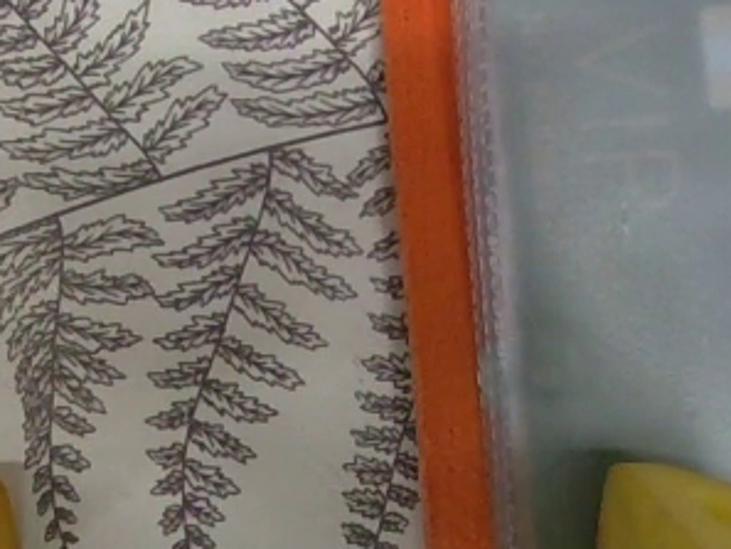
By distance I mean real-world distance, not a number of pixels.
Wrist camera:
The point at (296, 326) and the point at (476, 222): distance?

2.2 centimetres

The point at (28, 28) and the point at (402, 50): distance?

4.0 centimetres

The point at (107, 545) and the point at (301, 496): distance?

2.0 centimetres

